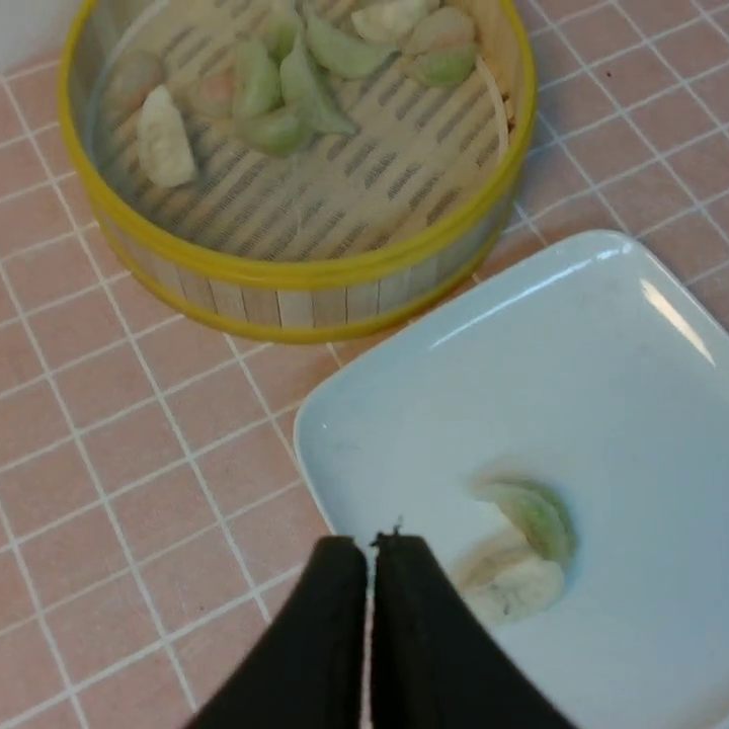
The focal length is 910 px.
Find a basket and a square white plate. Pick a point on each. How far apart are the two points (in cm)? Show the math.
Basket: pixel (297, 259), depth ≈ 48.6 cm
Square white plate: pixel (572, 381), depth ≈ 48.8 cm
Gap in the image plane ≈ 16.1 cm
Depth gap = 48.8 - 48.6 = 0.2 cm
Straight-line distance = sqrt(gap in the image plane^2 + depth gap^2) = sqrt(16.1^2 + 0.2^2) = 16.1 cm
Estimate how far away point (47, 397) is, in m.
0.49
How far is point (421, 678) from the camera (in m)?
0.08
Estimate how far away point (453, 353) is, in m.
0.49
